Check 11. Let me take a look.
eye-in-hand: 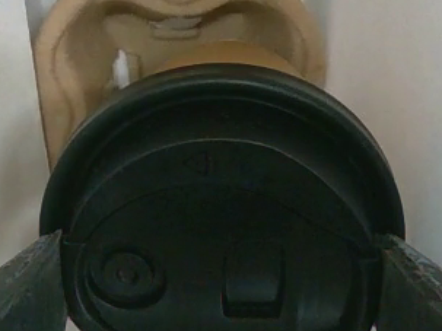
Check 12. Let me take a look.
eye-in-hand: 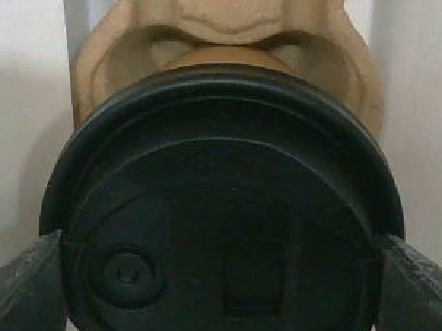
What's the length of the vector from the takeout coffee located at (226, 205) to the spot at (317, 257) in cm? 2
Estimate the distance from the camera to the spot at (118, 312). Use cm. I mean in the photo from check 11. 14
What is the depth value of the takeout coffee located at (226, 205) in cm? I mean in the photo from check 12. 13
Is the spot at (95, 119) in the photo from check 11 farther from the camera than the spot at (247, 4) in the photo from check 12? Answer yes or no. No.
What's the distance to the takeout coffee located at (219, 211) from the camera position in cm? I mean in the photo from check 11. 13
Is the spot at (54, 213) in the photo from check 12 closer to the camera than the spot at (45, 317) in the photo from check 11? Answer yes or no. No.
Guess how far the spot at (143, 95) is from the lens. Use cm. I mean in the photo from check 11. 14
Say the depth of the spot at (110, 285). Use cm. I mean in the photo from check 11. 14
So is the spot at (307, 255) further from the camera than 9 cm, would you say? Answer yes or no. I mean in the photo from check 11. Yes.
